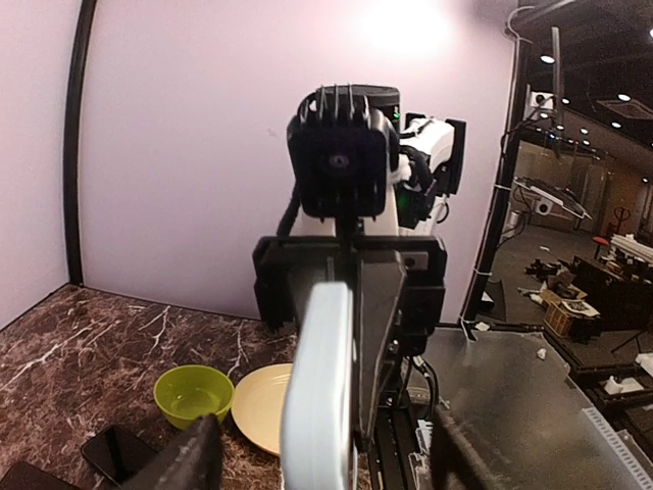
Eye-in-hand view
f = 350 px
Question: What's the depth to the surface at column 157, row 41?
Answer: 24.8 in

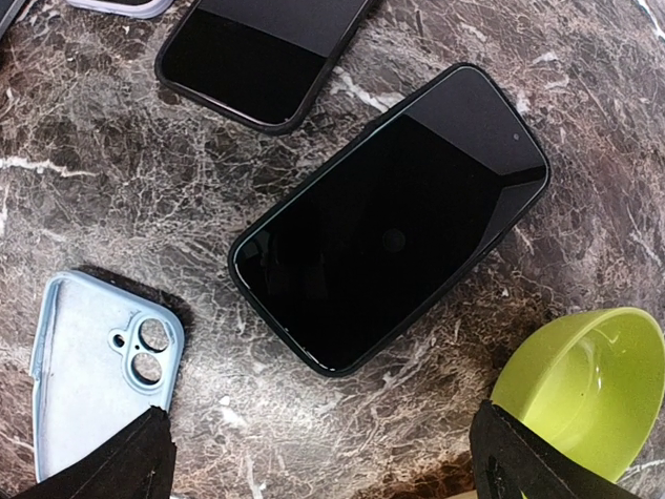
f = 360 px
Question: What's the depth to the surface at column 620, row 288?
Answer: 7.0 in

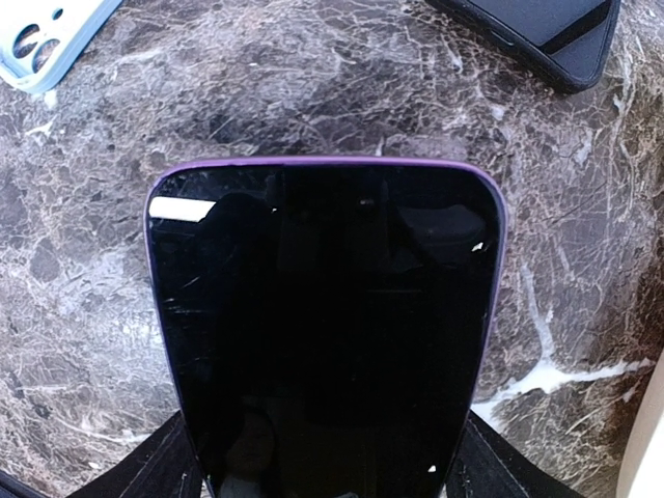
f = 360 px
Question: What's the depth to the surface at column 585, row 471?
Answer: 4.3 in

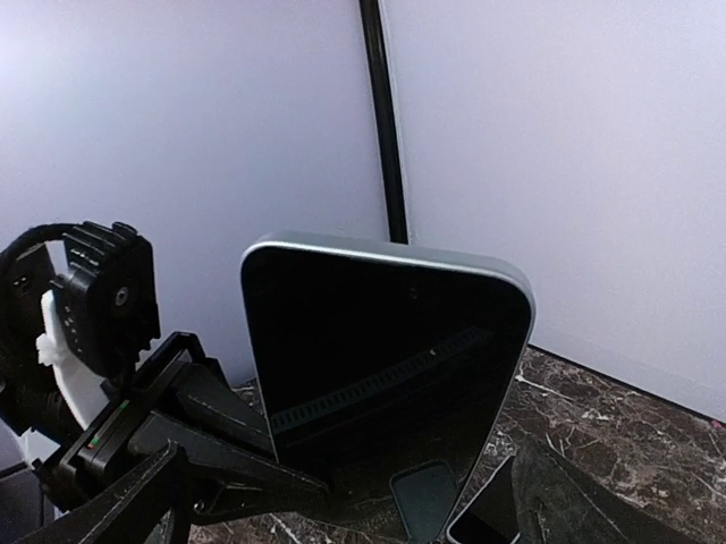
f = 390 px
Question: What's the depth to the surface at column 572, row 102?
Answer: 18.9 in

